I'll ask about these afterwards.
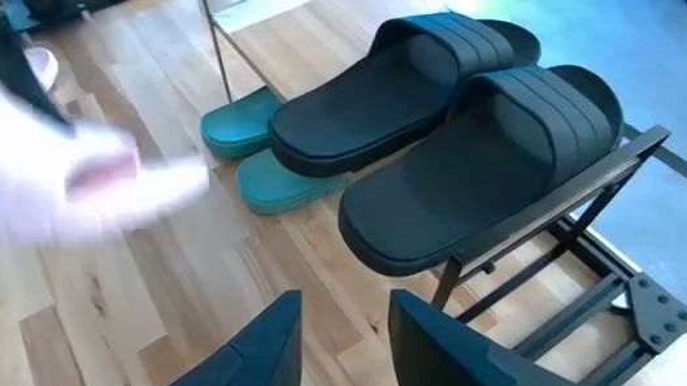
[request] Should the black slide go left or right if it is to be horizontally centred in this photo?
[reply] Left
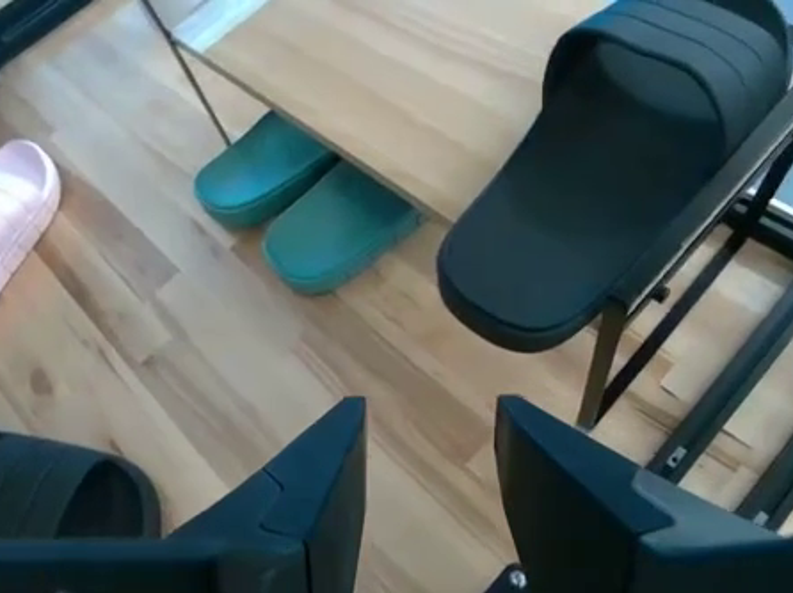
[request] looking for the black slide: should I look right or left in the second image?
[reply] Right
